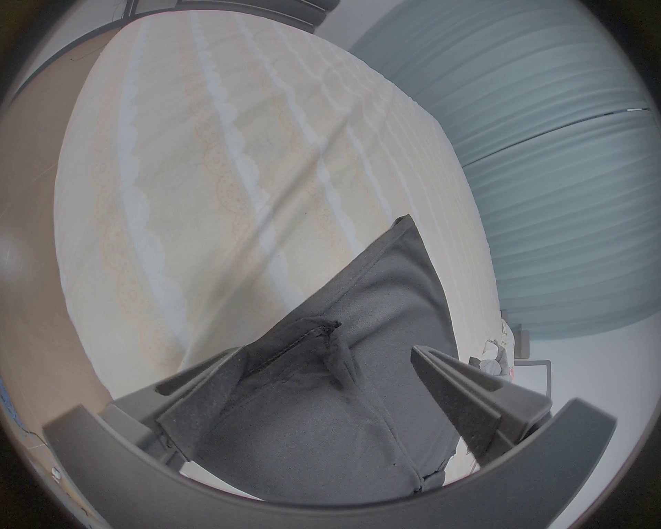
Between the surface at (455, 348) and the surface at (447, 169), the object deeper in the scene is the surface at (447, 169).
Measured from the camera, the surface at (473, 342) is 392 mm away.
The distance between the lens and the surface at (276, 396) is 96 mm.
